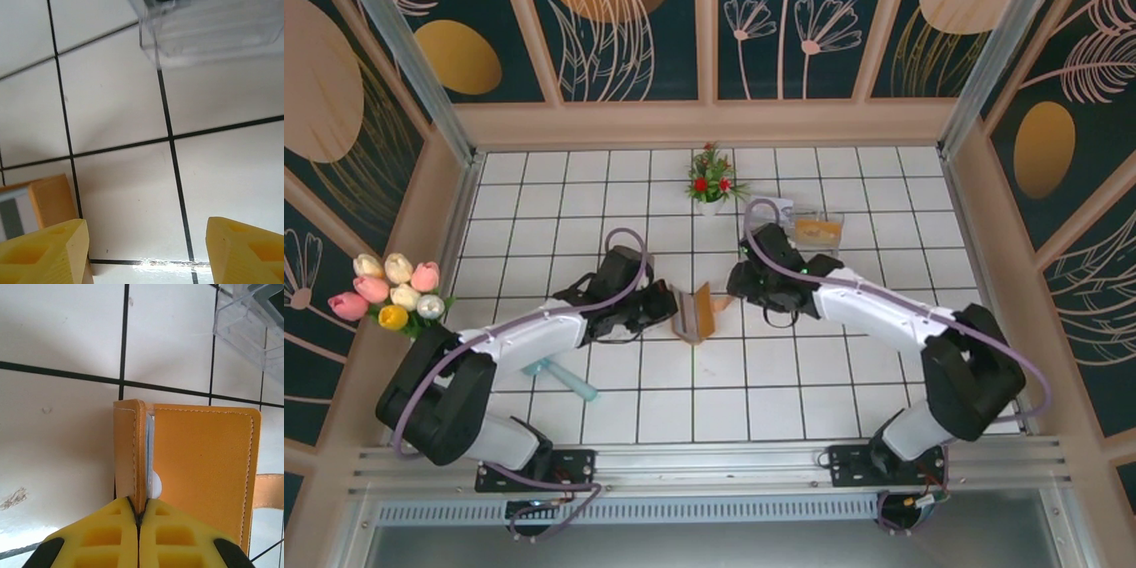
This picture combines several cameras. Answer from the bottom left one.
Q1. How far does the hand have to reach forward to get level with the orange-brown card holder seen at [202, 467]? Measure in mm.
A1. ~32 mm

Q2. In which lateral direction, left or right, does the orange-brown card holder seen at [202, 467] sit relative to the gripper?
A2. Right

